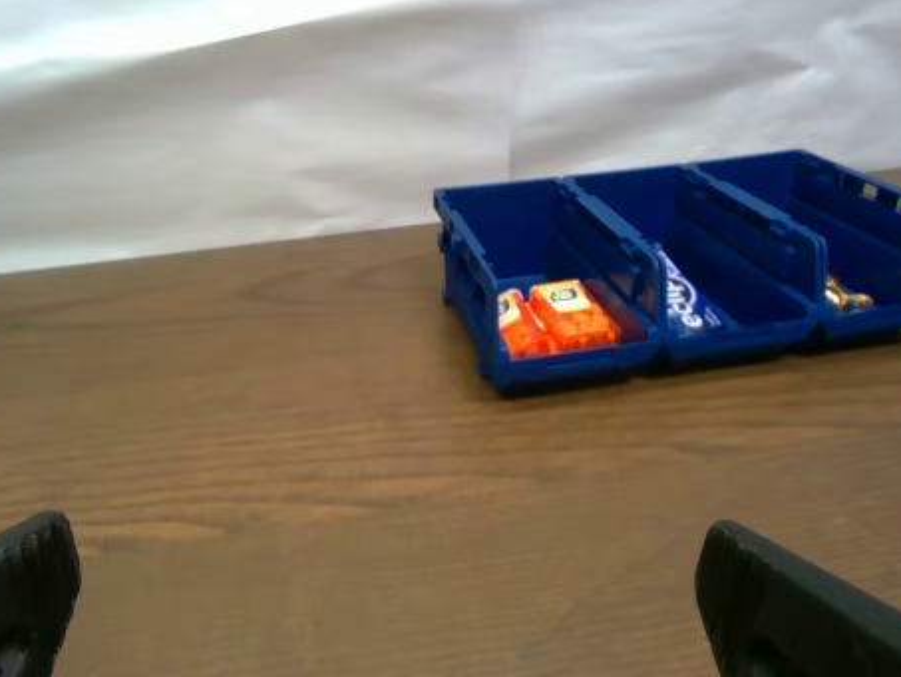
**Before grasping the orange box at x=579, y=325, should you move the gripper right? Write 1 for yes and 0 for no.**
1

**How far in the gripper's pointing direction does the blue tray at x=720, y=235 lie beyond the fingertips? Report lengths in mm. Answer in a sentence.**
The forward offset of the blue tray at x=720, y=235 from the gripper's fingertips along the gripper's axis is 378 mm.

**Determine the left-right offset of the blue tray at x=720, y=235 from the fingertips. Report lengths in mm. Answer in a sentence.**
The lateral move that lines the hand up with the blue tray at x=720, y=235 is 222 mm right.

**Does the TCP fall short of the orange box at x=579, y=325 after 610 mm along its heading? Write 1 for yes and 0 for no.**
0

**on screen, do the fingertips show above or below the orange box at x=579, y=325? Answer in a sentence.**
The fingertips appear below the orange box at x=579, y=325 in the image.

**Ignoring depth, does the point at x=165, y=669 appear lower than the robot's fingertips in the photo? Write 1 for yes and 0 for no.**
1.

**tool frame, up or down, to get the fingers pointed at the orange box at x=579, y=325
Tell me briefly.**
Move the gripper down.

